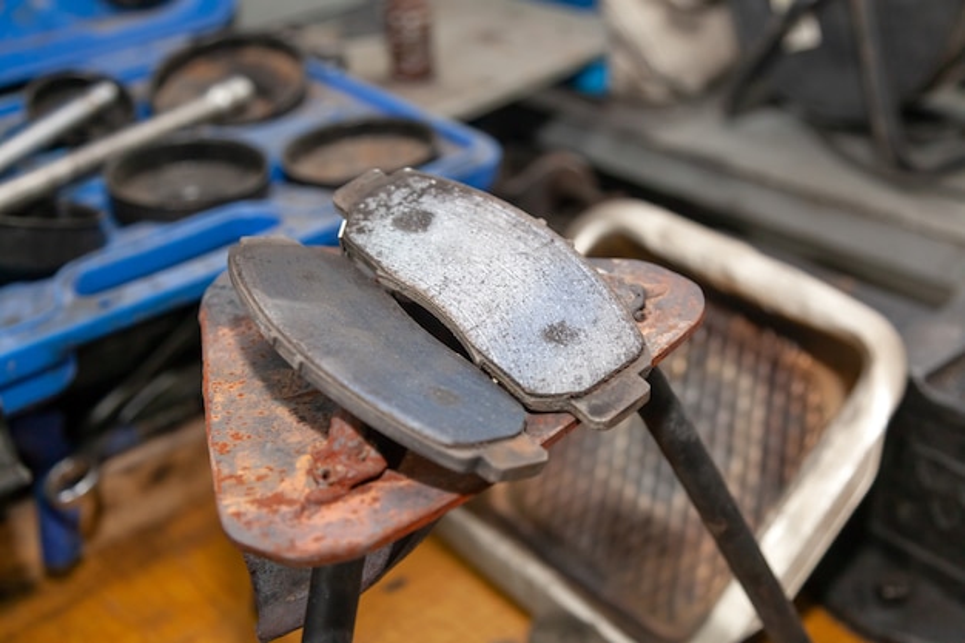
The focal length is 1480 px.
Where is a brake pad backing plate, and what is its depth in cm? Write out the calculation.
Position in the image: (498, 290)
Endpoints: (353, 182), (643, 395)
Size in pixels = √((643 - 353)² + (395 - 182)²) = 360 px
True size ≈ 12.5 cm
Distance from the camera = focal length · true size / size in pixels = 1480 · 12.5 / 360 = 51.4 cm
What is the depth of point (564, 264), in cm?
52.2
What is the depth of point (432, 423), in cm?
46.6
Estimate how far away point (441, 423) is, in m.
0.467
